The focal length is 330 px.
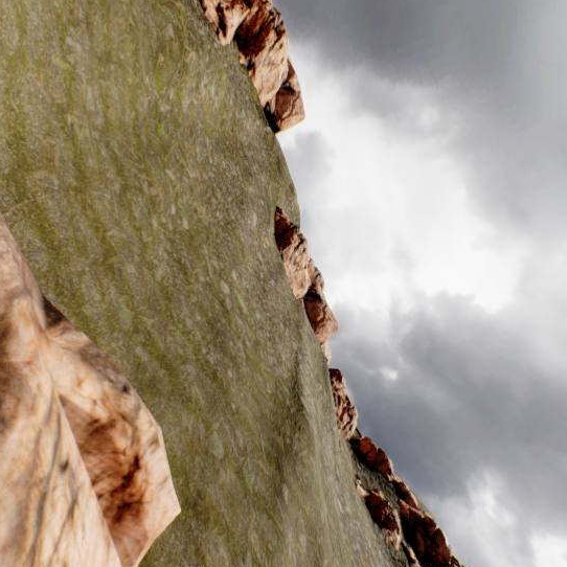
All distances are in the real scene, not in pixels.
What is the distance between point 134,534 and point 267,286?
31487 millimetres

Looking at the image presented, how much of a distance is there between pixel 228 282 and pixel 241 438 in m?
13.0

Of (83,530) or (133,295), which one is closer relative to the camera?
(83,530)

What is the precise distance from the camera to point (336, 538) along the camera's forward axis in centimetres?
2578

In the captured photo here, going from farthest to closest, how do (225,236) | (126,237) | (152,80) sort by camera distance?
(225,236) → (152,80) → (126,237)

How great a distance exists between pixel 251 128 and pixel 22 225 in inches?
2101

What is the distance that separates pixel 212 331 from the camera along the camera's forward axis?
2128 centimetres

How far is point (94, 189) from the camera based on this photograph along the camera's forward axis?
14919 millimetres

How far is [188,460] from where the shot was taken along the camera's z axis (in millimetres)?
13312

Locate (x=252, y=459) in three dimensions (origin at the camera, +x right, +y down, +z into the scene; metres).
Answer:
(-1.63, 9.40, 17.82)

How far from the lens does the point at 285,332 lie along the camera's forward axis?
123ft

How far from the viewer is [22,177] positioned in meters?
11.1

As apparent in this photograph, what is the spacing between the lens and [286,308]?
42.8 metres

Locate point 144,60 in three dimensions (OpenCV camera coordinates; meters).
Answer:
(-8.66, -13.98, 21.53)

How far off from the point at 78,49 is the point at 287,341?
93.9 feet

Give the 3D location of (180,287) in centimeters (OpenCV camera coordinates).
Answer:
(-601, 23, 1986)

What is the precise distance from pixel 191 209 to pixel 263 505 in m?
20.0

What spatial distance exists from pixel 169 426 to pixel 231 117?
43606 mm

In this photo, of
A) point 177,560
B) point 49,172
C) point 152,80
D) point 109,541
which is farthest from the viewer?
point 152,80

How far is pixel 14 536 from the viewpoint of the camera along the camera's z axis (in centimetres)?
441

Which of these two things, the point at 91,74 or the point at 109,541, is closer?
the point at 109,541

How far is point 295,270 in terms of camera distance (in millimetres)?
57707

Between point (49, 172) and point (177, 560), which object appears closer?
point (177, 560)
